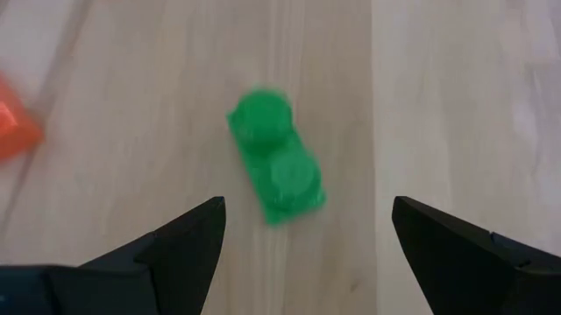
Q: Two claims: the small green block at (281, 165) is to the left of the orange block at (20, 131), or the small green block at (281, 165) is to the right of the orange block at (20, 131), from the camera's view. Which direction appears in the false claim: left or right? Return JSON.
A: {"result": "left"}
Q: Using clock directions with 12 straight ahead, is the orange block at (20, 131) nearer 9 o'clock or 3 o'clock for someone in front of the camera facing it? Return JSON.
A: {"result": "3 o'clock"}
